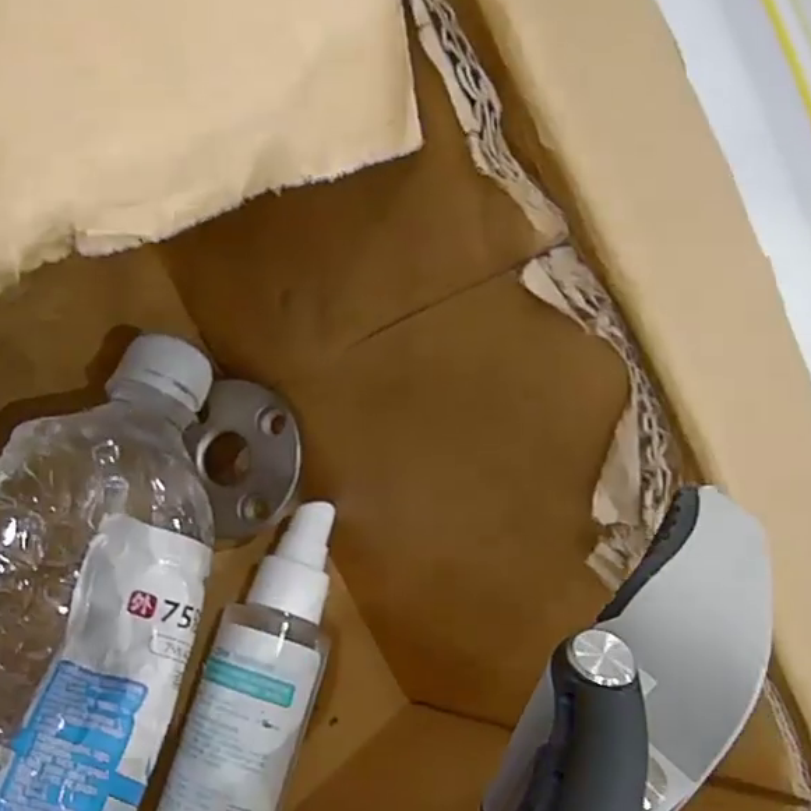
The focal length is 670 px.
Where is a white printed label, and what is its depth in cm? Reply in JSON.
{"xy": [253, 702], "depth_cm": 21.9}
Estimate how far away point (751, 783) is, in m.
0.159
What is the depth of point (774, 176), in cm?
181.7
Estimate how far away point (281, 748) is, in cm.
22.3
